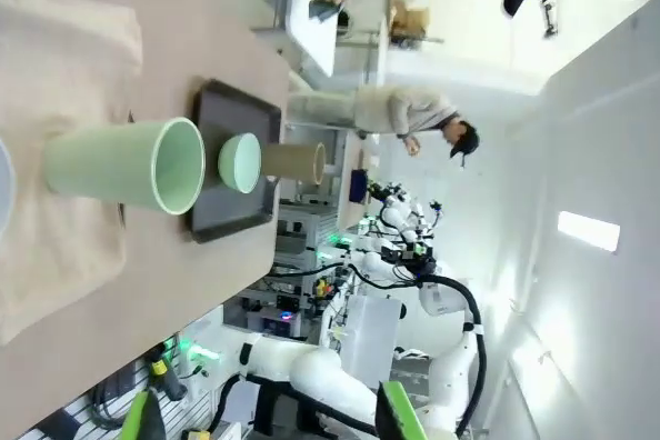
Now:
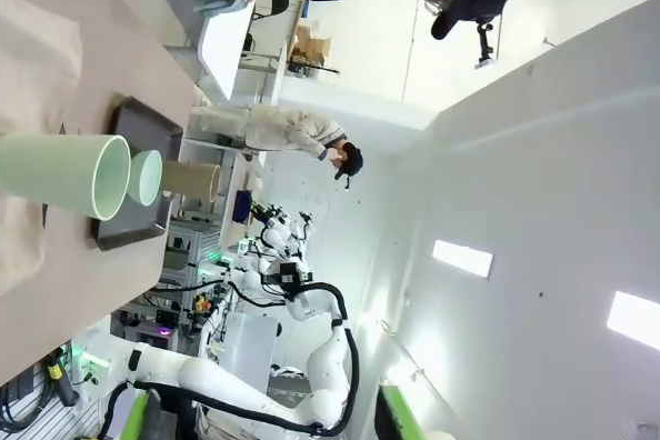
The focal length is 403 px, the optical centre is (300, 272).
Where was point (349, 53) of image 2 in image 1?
[449, 21]
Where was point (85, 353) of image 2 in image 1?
[194, 346]
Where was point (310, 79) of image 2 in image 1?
[414, 51]
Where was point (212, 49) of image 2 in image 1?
[304, 27]
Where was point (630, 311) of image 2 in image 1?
out of view
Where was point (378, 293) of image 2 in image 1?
[505, 270]
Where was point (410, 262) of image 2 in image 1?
[535, 237]
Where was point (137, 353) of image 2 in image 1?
[247, 347]
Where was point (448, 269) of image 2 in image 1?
[574, 243]
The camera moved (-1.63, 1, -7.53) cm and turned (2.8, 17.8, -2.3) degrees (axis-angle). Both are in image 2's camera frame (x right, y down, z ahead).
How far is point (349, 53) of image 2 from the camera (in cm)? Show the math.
In image 1: (449, 21)
Lens distortion: too large to triangulate
Depth ≈ 390.0 cm
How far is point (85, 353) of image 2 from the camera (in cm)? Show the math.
In image 1: (194, 346)
Lens distortion: too large to triangulate
Depth ≈ 94.9 cm
